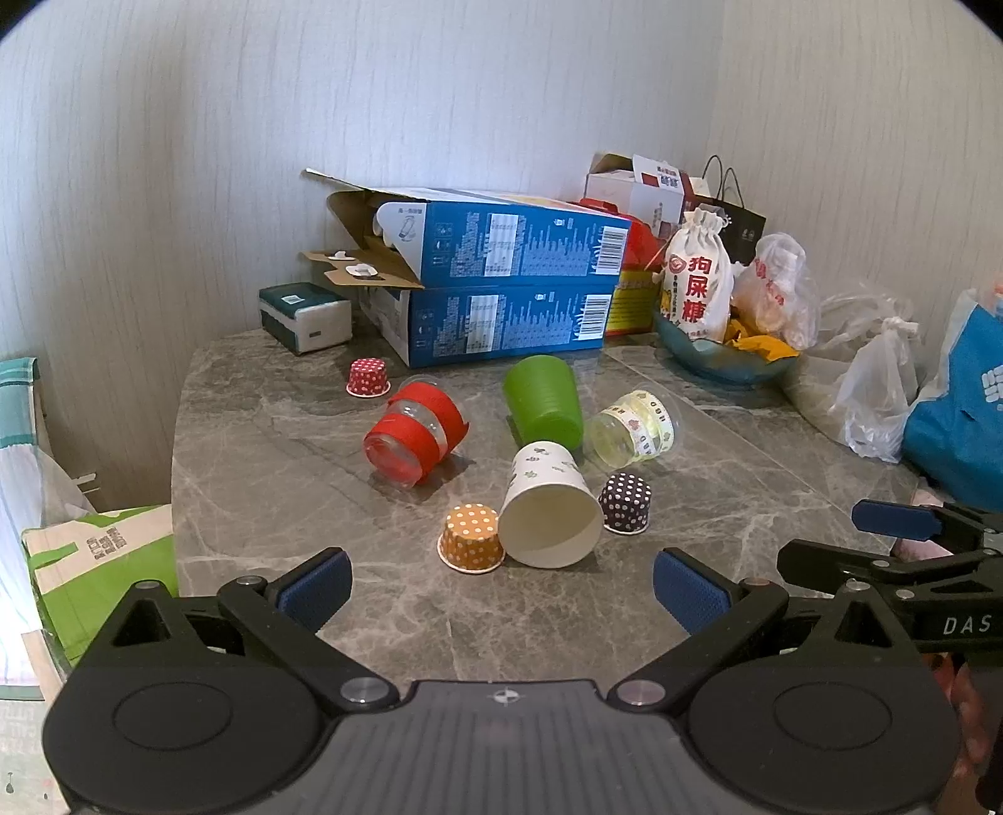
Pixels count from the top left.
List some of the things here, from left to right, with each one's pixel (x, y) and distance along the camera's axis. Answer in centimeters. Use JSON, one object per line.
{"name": "red polka dot cupcake liner", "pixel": [368, 377], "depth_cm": 48.0}
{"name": "blue cardboard box", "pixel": [445, 276], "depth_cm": 49.7}
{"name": "orange polka dot cupcake liner", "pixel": [469, 542], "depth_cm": 29.8}
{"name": "green plastic cup", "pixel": [540, 391], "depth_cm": 42.0}
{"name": "white paper cup", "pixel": [549, 517], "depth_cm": 30.1}
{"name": "black polka dot cupcake liner", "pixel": [624, 500], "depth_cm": 34.7}
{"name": "white drawstring bag", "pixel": [698, 280], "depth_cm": 56.9}
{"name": "blue glass bowl", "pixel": [708, 358], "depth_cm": 58.7}

